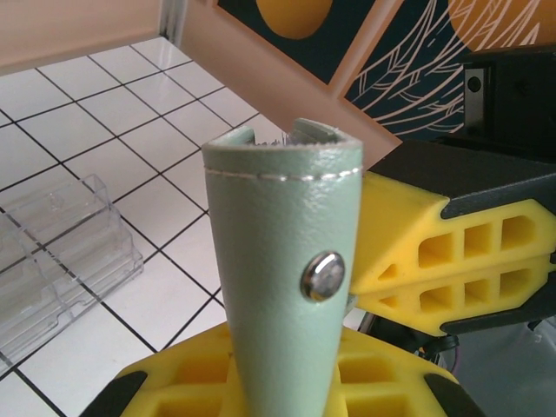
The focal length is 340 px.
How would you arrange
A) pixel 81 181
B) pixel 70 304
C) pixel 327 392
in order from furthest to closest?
pixel 81 181 → pixel 70 304 → pixel 327 392

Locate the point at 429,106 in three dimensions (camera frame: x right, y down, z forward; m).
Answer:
(0.283, -0.193, 0.632)

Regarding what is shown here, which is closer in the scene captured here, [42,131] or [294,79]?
[42,131]

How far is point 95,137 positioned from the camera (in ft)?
1.815

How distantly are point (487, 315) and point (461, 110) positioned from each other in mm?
597

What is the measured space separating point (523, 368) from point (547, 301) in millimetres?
661

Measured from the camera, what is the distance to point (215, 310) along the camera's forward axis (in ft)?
1.514

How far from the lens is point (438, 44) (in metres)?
0.574

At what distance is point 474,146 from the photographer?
132 mm

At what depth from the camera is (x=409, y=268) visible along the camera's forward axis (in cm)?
9.9

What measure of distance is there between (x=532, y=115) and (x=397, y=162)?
0.050 meters

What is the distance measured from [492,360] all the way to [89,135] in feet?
2.562

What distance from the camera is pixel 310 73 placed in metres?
0.722

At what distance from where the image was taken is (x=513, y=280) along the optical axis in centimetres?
11.0

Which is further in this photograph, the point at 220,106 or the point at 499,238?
the point at 220,106

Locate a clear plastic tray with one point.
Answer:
(61, 252)

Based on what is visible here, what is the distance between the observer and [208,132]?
661 mm

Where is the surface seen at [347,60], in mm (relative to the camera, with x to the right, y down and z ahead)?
(138, -294, 669)
